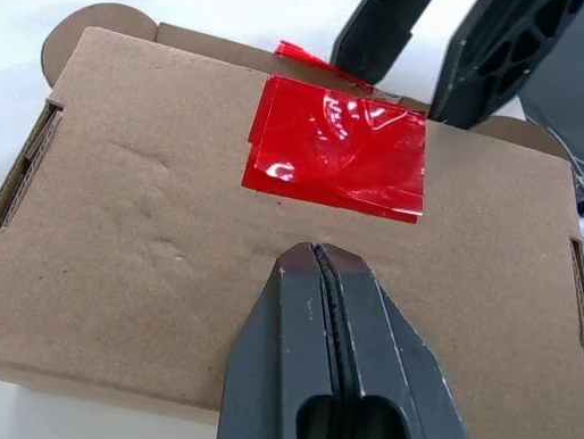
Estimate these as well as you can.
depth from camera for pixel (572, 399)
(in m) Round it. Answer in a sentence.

The range from the camera to pixel (572, 399) is 0.10 m.

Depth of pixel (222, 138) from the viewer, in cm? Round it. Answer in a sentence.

Pixel (222, 138) has a depth from the camera of 11 cm.

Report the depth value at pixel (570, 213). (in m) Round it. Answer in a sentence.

In this image, the depth of pixel (570, 213) is roughly 0.12 m.

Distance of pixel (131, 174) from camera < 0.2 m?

Yes

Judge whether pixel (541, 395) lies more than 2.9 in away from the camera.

Yes

